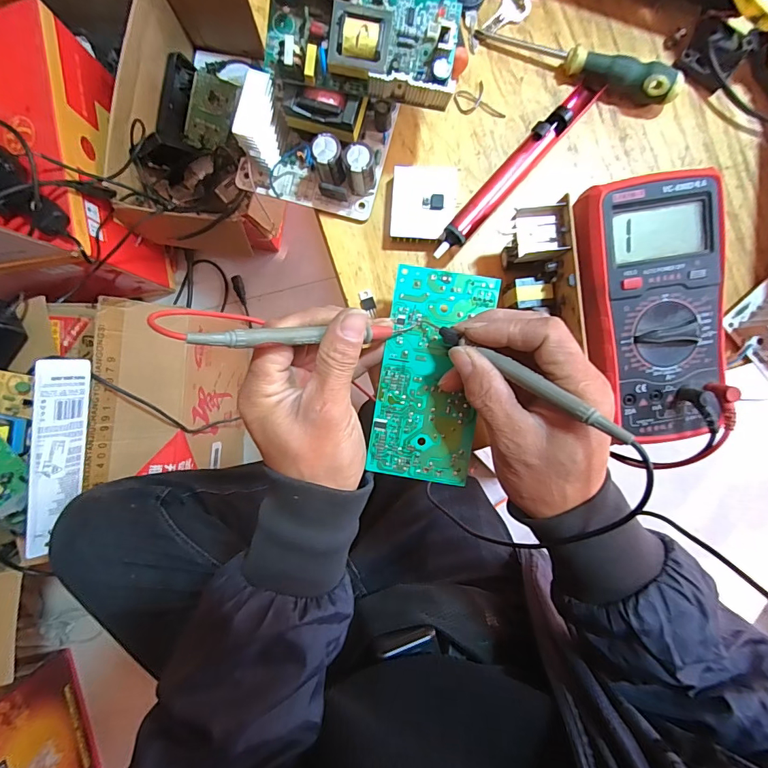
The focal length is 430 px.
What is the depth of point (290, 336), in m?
0.253
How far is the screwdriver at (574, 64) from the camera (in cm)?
32.1
